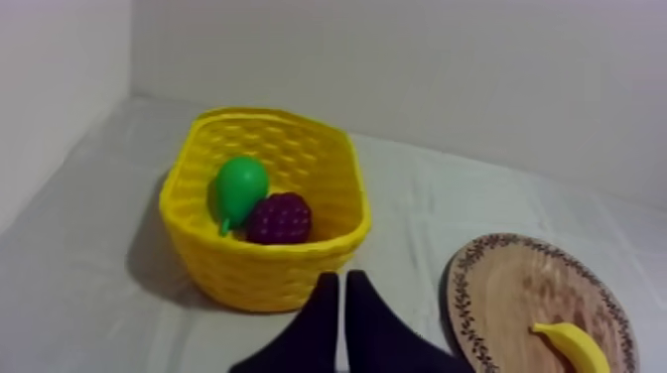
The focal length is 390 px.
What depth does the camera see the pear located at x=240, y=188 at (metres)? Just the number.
0.413

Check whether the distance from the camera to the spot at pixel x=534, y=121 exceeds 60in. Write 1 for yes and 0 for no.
0

